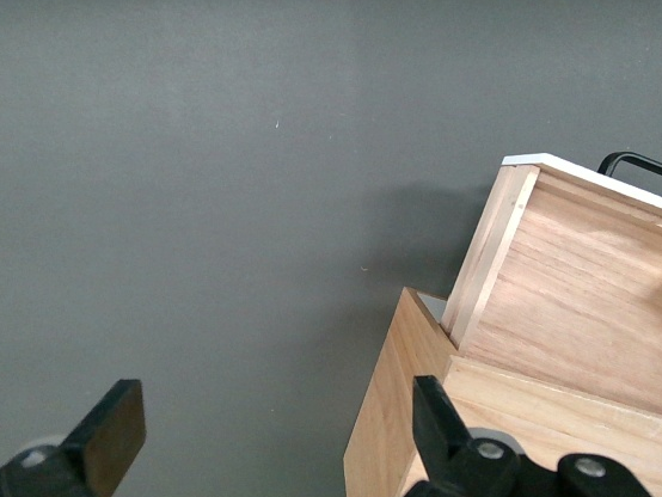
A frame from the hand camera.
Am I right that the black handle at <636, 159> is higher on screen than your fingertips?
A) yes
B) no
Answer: A
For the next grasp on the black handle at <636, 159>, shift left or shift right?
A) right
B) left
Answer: A
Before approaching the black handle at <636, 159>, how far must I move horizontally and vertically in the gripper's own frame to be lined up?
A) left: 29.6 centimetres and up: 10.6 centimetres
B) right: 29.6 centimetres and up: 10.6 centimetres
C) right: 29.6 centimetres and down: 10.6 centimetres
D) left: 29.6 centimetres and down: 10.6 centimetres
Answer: B
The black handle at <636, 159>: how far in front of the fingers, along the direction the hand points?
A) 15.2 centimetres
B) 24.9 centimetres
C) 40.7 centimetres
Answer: B
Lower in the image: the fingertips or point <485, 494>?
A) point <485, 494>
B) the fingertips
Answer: A
